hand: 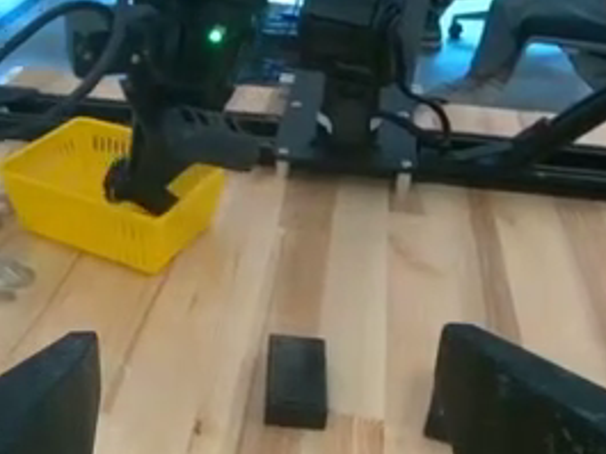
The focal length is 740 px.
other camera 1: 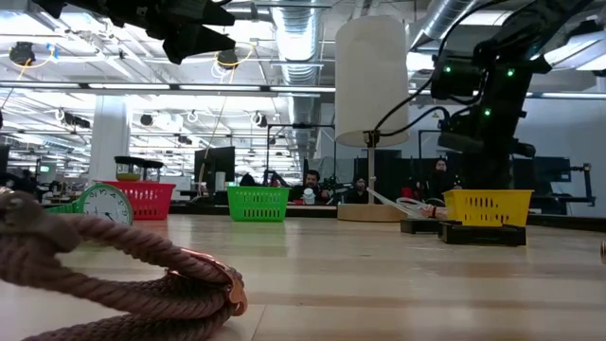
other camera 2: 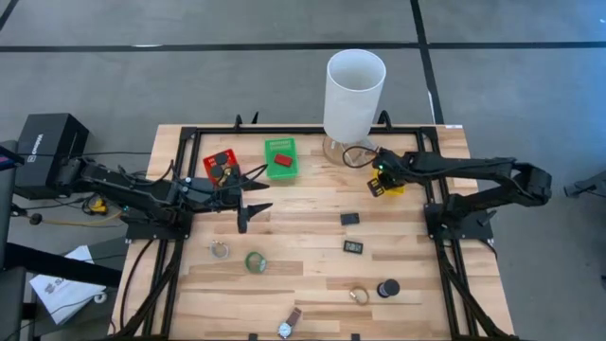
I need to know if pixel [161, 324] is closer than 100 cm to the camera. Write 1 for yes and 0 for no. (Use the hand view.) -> 1
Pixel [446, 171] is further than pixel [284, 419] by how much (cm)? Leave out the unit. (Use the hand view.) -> 26
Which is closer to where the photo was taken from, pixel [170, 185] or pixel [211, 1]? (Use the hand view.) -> pixel [211, 1]
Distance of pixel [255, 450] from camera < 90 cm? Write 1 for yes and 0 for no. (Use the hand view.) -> 1
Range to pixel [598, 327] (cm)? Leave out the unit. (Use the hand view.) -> 53
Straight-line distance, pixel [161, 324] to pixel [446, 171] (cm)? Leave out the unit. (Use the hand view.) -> 31
